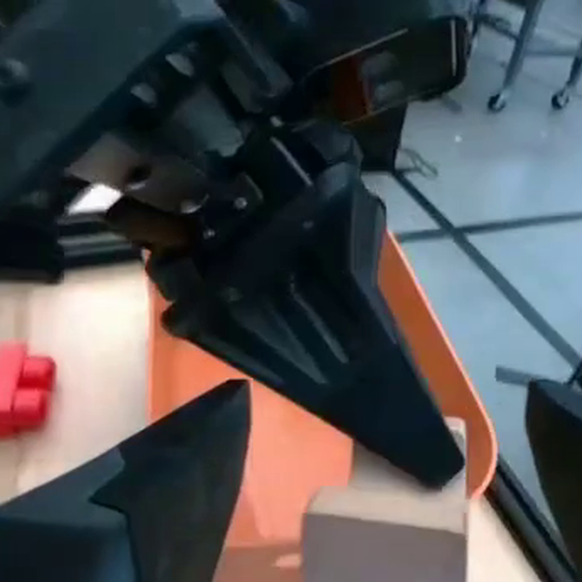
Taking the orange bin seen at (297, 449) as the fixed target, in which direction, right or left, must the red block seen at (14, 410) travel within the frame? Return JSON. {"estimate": "right"}
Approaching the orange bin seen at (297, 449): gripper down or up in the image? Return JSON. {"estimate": "down"}
